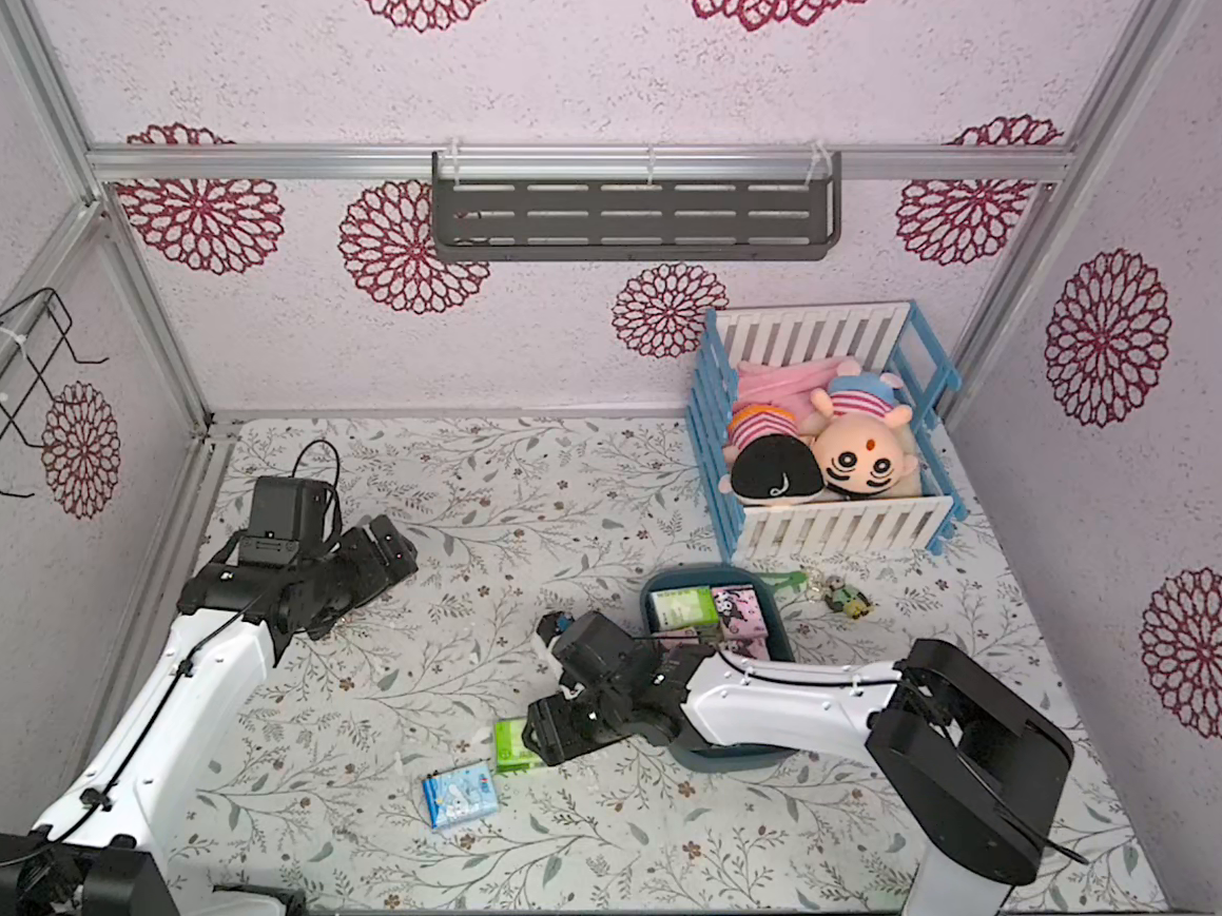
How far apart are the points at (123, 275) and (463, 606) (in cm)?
63.2
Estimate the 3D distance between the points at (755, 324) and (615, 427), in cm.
26.5
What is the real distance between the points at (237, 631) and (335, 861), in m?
0.406
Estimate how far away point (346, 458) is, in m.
1.194
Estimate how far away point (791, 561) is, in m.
1.065
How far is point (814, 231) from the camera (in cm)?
95.5
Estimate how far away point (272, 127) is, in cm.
93.2
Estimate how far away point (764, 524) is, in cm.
101.2
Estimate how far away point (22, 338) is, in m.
0.799
